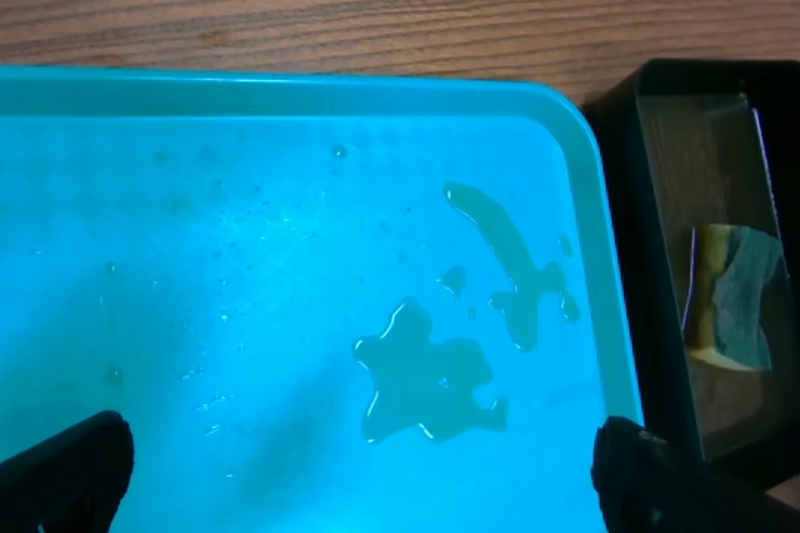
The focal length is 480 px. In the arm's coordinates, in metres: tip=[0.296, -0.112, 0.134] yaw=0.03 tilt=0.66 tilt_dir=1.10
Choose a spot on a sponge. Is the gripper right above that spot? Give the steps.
Sponge: pixel (735, 296)
Spot straight below the gripper: (252, 370)
Error right in the image ≈ 0.319 m
Error up in the image ≈ 0.042 m
Image right, in the arm's axes = (cos(yaw), sin(yaw)) = (cos(0.03), sin(0.03)) = (1.000, 0.030)
Image up, in the arm's axes = (-sin(yaw), cos(yaw)) = (-0.030, 1.000)
Move = error right × image right + error up × image up = 0.319 × (1.000, 0.030) + 0.042 × (-0.030, 1.000) = (0.318, 0.052) m
Target = tip + move = (0.296, -0.112) + (0.318, 0.052) = (0.614, -0.060) m
Length of the move = √(0.318² + 0.052²) = 0.322 m
Lined up (within 0.02 m)? 0.322 ≥ 0.02, so no
